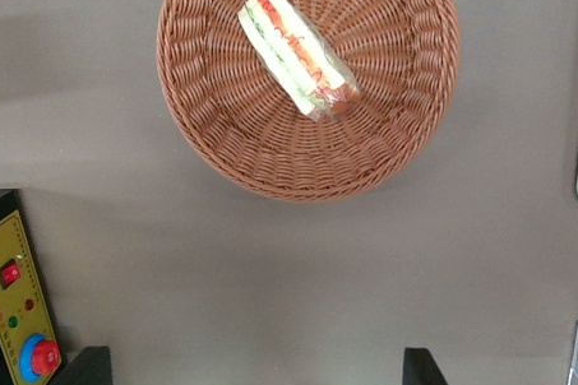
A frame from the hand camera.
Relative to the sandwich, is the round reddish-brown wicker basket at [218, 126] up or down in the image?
Down.
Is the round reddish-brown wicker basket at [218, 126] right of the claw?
No.
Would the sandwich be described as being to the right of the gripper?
Yes.
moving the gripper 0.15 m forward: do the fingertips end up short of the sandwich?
Yes.
